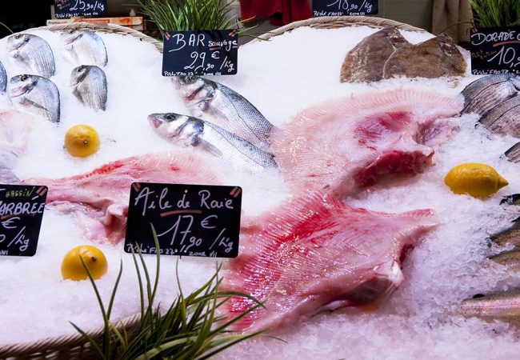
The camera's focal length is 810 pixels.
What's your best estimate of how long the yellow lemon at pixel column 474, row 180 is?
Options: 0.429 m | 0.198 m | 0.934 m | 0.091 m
0.091 m
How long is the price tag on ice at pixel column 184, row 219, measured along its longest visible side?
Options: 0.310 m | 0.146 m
0.146 m
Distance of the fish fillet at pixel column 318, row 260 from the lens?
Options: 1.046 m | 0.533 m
1.046 m
